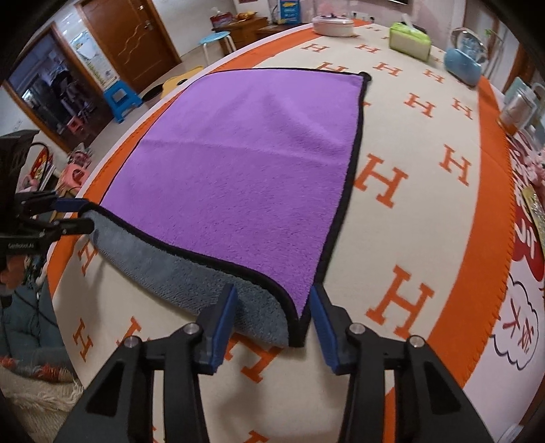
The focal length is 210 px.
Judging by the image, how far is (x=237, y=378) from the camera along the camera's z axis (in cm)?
12.7

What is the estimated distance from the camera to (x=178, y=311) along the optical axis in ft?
0.498

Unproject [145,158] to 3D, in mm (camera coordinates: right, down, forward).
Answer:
(-164, -97, 219)

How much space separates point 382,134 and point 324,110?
6.8cm

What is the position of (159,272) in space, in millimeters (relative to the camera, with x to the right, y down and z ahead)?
(-93, 31, 151)

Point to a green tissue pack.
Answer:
(409, 37)

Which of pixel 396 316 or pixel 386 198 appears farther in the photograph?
pixel 386 198

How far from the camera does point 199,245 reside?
0.165 metres

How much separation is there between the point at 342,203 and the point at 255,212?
70 mm

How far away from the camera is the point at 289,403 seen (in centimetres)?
11.5

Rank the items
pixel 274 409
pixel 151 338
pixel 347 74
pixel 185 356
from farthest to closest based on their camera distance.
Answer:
1. pixel 347 74
2. pixel 151 338
3. pixel 274 409
4. pixel 185 356

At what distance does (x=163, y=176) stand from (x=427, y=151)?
0.290 metres

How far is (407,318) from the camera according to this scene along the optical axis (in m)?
0.123

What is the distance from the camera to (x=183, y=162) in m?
0.202

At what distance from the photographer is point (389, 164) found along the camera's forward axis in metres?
0.168

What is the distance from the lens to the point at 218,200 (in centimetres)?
17.6

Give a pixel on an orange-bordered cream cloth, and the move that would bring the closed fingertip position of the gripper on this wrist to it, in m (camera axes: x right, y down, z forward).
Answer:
(426, 191), offset (0.141, -0.077, 0.024)

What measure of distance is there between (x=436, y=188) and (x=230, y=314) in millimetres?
204

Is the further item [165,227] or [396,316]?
[165,227]
